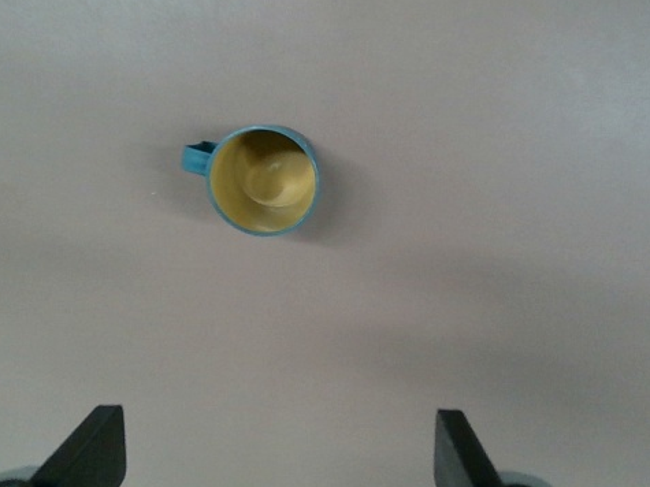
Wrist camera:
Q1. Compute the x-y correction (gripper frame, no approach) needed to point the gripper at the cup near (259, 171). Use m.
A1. 0.041 meters to the left / 0.073 meters up.

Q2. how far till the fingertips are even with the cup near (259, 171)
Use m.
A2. 0.329 meters.

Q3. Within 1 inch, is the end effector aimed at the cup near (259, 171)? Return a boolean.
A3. False

